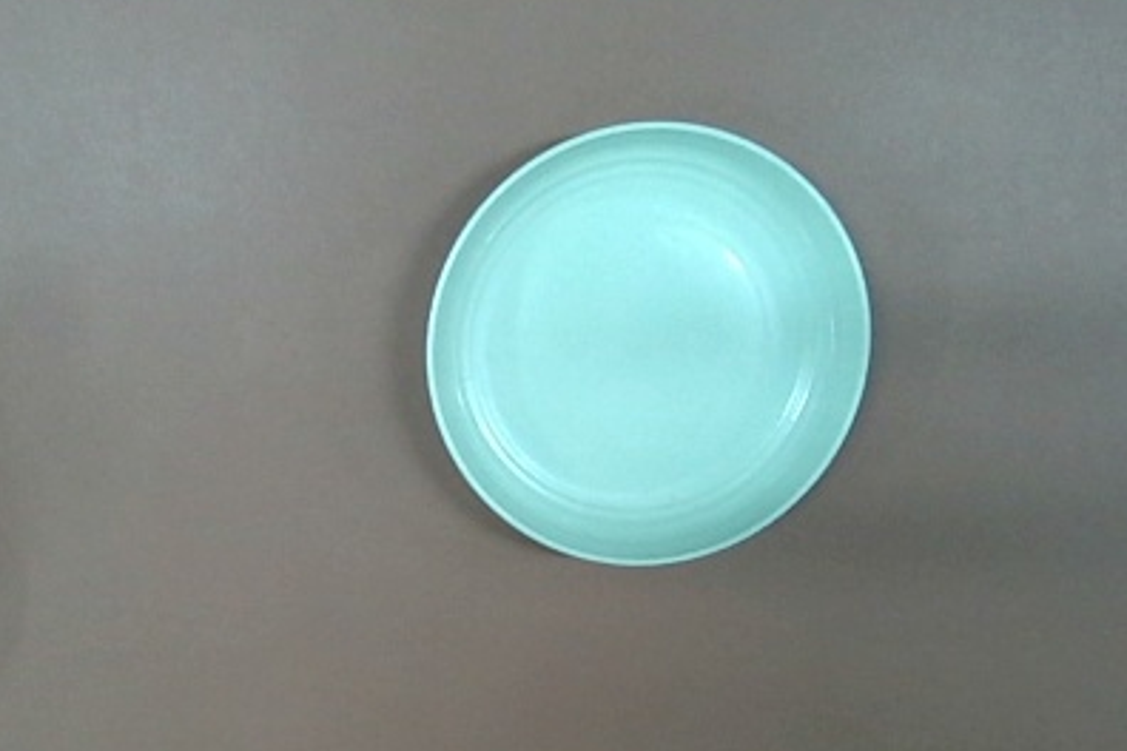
The true width of the mint-green plate is 7.8 inches.
The distance from the camera to the mint-green plate is 20.1 inches.
